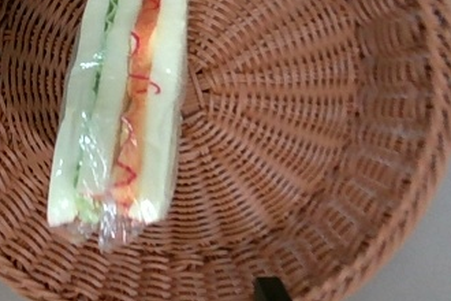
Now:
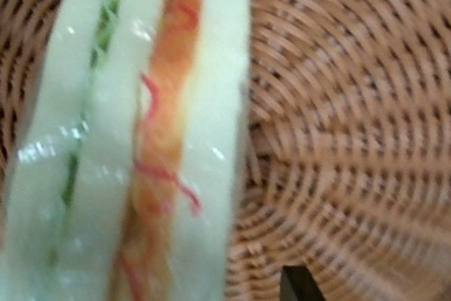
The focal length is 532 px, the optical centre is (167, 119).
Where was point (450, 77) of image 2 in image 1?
[310, 39]
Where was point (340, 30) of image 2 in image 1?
[244, 13]
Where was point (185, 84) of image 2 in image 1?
[152, 36]
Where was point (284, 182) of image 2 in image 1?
[218, 106]
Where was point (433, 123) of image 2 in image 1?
[303, 67]
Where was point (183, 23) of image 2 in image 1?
[152, 7]
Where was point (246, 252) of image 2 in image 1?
[199, 154]
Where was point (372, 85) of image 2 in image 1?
[264, 45]
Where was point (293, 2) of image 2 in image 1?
out of view
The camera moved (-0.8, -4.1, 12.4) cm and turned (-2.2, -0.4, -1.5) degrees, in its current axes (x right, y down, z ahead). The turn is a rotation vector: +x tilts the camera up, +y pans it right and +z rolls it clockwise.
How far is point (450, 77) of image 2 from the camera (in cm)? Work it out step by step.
Same point in image 1: (310, 39)
Lens distortion: small
Without the rotation = (310, 39) rotated by (2.2, 0.4, 1.5) degrees = (317, 22)
Disparity in x = 317 − 450 = -133 px
Pixels from centre = 317 − 167 = 150 px
Depth = (focal length × move right − pixels from centre × move ahead) / disparity = (532 × (-0.8) − 150 × 12.4) / (-133) = (-425.6 − 1860) / (-133) = -2285.6 / (-133) = 17.2 cm
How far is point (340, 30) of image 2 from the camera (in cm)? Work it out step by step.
Same point in image 1: (244, 13)
Lens distortion: small
Without the rotation = (244, 13) rotated by (2.2, 0.4, 1.5) degrees = (252, -6)
Disparity in x = 252 − 340 = -88 px
Pixels from centre = 252 − 167 = 85 px
Depth = (focal length × move right − pixels from centre × move ahead) / disparity = (532 × (-0.8) − 85 × 12.4) / (-88) = (-425.6 − 1054) / (-88) = -1479.6 / (-88) = 16.8 cm
